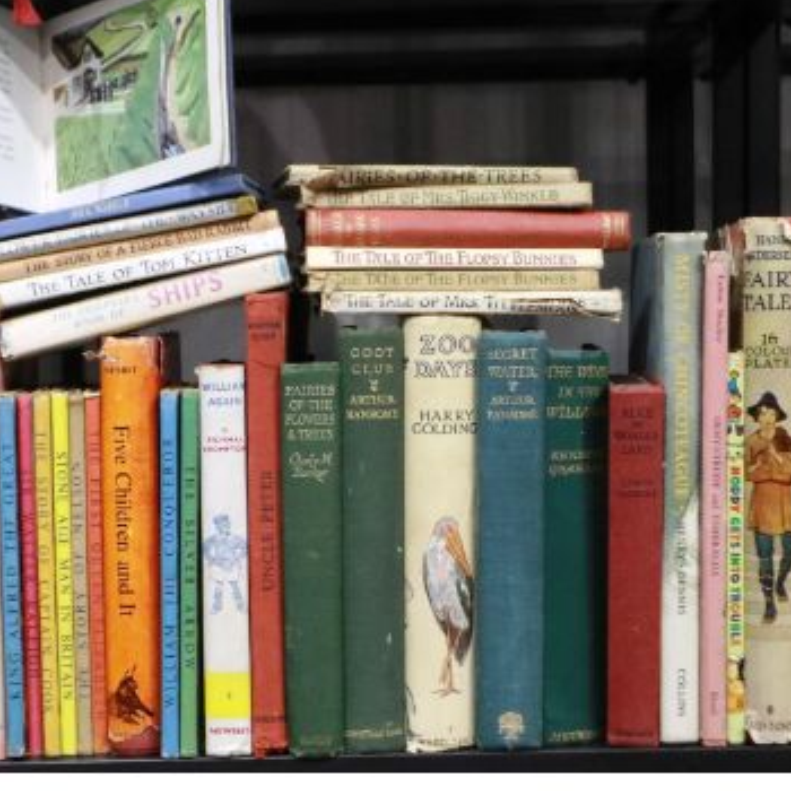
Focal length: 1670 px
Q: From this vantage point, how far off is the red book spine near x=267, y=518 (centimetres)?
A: 80.5 centimetres.
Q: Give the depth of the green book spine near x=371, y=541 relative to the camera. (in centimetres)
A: 80.2 centimetres.
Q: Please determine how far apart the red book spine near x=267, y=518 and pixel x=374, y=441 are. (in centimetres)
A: 6.4 centimetres.
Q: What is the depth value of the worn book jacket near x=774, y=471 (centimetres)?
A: 81.4 centimetres.
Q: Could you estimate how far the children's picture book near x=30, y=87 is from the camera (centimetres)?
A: 89.1 centimetres.
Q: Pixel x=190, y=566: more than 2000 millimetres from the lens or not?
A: No.
